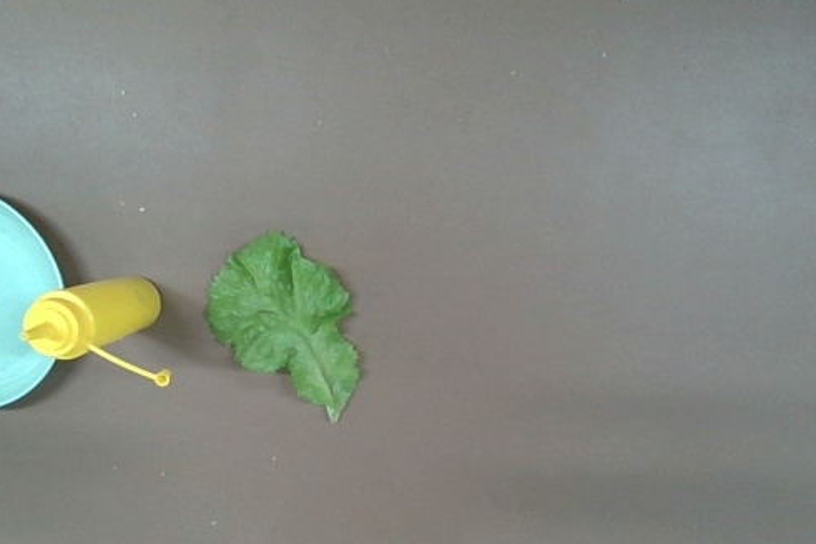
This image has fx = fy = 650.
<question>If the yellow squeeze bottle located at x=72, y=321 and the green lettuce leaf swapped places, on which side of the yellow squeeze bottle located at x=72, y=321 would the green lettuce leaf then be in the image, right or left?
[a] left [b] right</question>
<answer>[a] left</answer>
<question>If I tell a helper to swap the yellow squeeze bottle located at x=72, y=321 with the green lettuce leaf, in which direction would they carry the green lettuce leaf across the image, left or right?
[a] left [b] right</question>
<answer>[a] left</answer>
